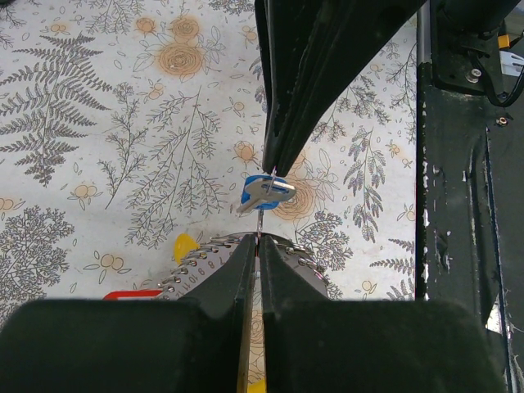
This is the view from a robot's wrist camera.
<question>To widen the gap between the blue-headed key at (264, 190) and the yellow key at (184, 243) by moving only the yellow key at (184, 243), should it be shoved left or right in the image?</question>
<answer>left</answer>
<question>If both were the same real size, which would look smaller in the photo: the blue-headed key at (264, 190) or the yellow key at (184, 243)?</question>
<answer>the yellow key</answer>
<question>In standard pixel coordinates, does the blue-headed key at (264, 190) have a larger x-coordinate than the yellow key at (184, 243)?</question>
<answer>yes</answer>
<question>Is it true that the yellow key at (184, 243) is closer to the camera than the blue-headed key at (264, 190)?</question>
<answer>no</answer>
